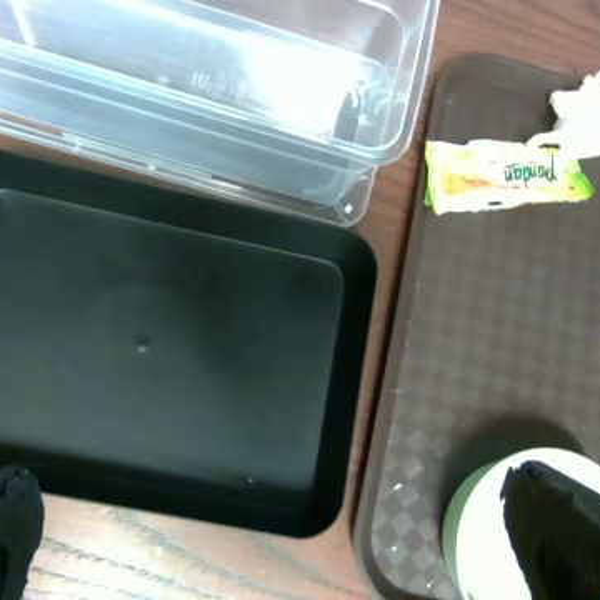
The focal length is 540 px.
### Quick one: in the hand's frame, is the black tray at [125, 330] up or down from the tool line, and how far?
9.7cm down

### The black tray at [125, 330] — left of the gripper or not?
yes

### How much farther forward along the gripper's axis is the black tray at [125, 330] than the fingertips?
23.1cm

